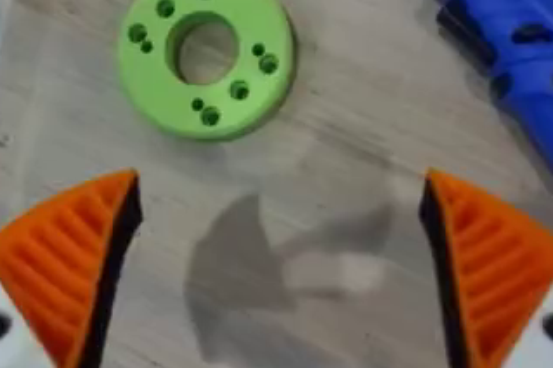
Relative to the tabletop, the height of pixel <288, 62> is 1.7 cm.
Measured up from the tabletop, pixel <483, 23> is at 3.4 cm.
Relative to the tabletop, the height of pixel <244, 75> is 1.9 cm.
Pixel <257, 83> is 1.9 cm above the tabletop.
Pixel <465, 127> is 0.0 cm above the tabletop.
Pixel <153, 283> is 0.0 cm above the tabletop.
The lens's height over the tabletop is 31.9 cm.
